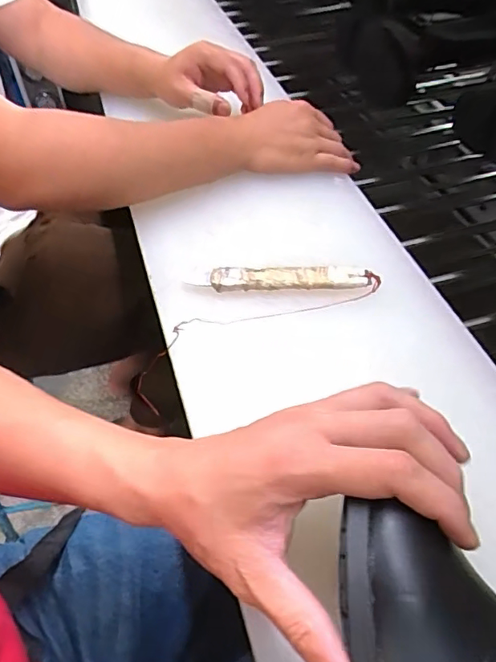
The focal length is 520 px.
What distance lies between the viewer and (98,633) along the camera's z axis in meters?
0.421

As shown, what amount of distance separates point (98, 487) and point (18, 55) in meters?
0.701

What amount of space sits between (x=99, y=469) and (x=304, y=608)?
0.133 meters

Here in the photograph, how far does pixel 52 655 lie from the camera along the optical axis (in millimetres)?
400

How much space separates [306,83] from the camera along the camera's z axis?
2.700 ft

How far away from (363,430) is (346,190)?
38.0cm

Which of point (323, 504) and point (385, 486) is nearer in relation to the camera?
point (385, 486)

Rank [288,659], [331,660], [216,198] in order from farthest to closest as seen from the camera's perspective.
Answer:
[216,198] > [288,659] > [331,660]

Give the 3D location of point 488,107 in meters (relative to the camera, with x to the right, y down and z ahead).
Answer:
(0.330, -0.307, 0.718)

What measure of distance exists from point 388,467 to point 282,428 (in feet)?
0.189

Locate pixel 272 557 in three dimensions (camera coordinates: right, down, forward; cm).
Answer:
(1.2, 10.8, 25.0)

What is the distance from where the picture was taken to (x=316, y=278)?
0.465m

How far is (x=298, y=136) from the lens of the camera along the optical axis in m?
0.566

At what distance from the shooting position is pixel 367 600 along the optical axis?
22.4 centimetres

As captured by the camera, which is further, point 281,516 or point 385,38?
point 385,38

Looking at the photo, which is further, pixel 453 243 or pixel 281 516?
pixel 453 243

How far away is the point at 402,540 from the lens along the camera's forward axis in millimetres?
234

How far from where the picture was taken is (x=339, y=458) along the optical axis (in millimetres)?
246

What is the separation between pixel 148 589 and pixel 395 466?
29.0 centimetres

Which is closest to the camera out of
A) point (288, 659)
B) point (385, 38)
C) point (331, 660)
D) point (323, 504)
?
point (331, 660)

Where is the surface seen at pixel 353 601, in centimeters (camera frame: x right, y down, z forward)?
(4.6, 11.7, 22.6)

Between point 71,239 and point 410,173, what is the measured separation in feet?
1.620

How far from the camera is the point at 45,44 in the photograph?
0.723 meters
